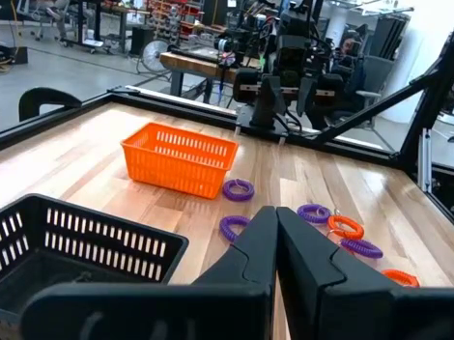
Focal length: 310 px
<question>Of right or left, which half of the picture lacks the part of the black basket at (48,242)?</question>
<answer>right</answer>
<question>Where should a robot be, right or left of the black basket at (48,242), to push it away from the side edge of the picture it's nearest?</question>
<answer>left</answer>
